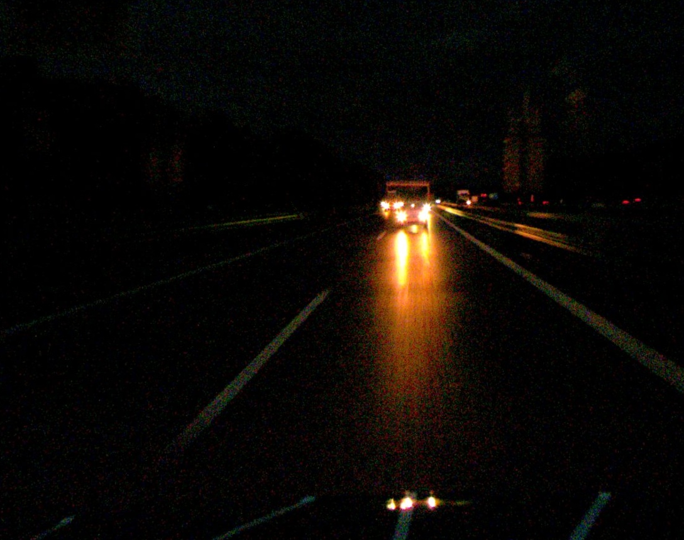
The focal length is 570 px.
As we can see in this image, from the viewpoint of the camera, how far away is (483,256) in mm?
15558

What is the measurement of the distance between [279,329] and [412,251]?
34.7 feet

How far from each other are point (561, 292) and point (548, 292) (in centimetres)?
21

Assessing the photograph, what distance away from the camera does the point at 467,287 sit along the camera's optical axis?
1053 centimetres

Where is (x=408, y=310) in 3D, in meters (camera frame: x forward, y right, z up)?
(8.71, 1.00, -0.61)

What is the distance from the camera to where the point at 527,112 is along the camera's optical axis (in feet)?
75.8

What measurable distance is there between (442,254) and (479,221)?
427 inches

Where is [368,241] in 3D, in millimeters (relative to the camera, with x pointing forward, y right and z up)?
(22940, 1033, 1145)

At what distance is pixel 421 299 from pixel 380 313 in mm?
1125

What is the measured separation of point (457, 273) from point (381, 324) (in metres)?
4.95

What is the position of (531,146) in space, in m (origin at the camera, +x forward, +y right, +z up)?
(23.60, 8.13, 5.29)

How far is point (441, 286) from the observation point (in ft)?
35.1

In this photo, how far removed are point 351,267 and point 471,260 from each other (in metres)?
3.16

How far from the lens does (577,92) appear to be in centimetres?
1264

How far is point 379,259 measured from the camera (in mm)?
16107

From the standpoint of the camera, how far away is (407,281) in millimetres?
11543

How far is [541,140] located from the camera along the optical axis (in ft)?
77.3

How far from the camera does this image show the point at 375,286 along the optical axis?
435 inches
